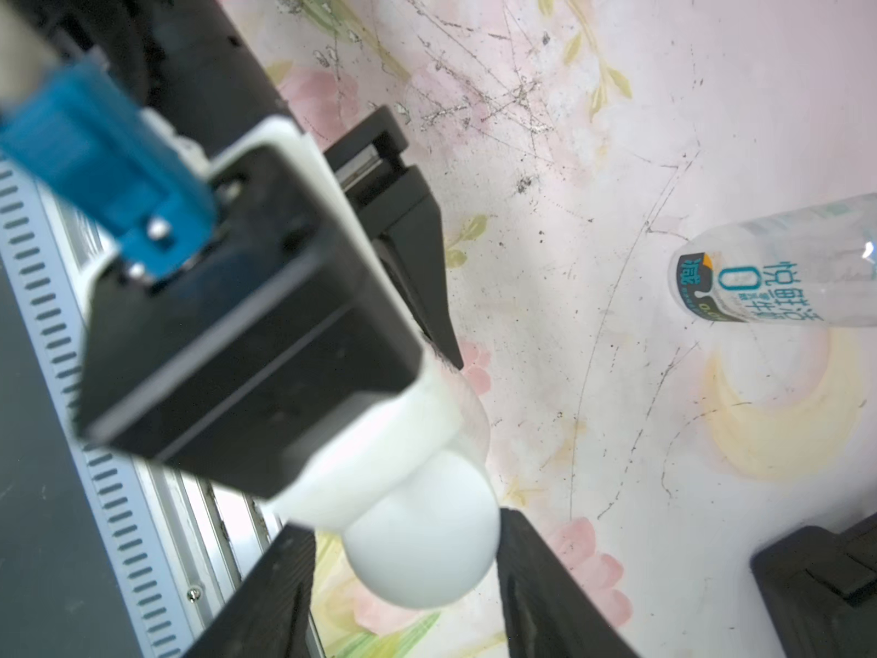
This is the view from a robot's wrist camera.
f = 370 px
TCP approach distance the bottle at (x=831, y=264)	13.4 cm
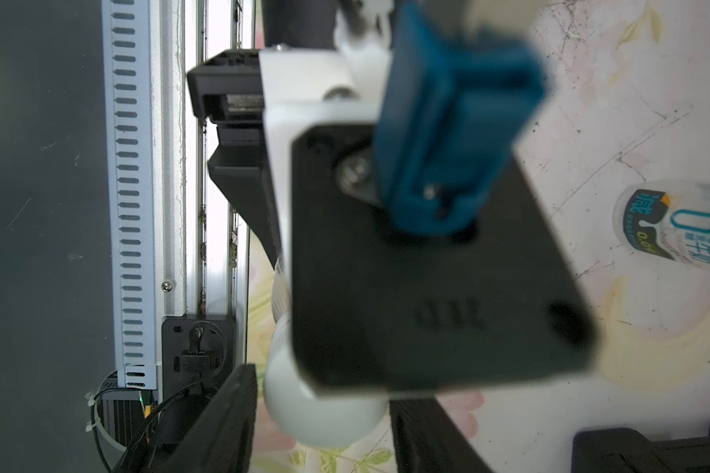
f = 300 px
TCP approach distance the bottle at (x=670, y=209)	16.5 cm
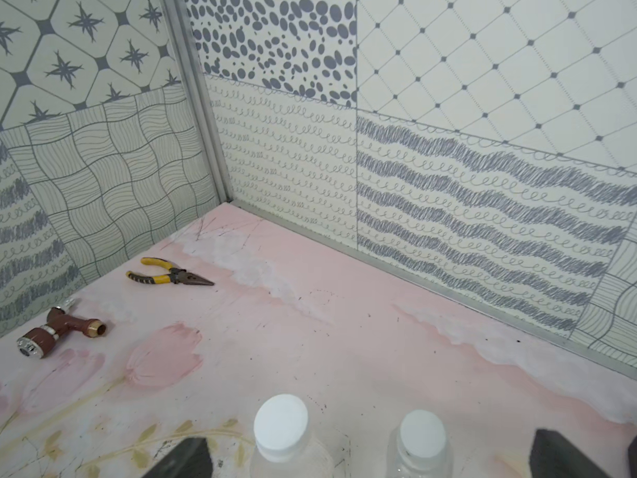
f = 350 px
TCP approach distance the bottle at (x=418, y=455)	11.6 cm
